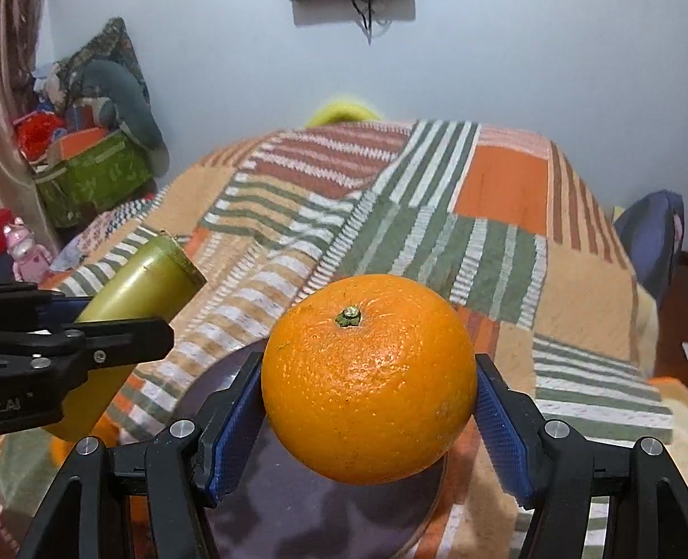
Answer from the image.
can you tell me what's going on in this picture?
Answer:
a black gripper with blue pads is holding up an orange fruit over a round dark plate-like thing on a striped patchwork cloth, while another black gripper on the left holds a greenish-yellow cylinder-shaped thing.
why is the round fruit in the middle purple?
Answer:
it's not purple, it's orange
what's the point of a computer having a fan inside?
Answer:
it moves air through to keep the parts from overheating.
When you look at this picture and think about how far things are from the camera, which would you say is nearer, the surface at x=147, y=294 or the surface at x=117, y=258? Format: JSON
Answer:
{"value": "surface at x=147, y=294"}
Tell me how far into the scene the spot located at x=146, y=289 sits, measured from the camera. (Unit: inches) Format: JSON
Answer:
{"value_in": 5.2}
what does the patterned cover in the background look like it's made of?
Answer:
it looks like it's made of woven fabric.
